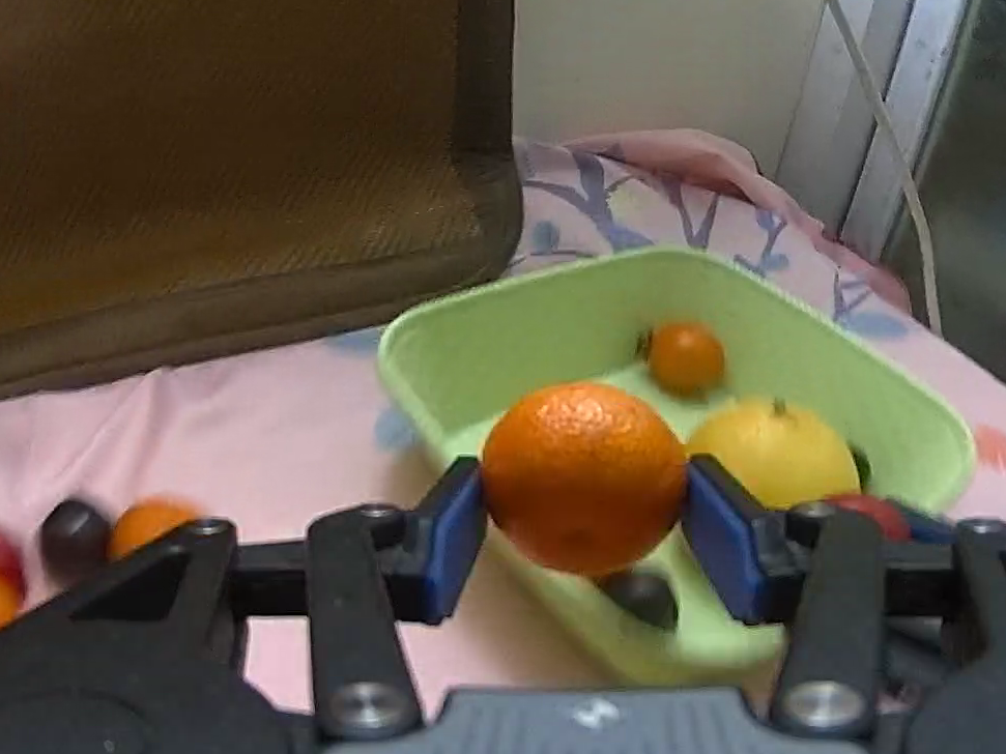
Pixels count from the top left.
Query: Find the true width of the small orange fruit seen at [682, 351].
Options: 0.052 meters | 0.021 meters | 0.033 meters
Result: 0.033 meters
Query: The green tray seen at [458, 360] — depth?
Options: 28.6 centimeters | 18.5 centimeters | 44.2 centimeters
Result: 28.6 centimeters
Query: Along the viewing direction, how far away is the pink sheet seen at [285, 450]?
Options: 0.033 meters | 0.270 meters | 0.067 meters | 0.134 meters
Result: 0.270 meters
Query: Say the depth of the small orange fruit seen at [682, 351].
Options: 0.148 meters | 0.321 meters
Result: 0.321 meters
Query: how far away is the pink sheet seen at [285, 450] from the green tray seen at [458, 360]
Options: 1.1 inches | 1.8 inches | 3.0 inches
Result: 3.0 inches
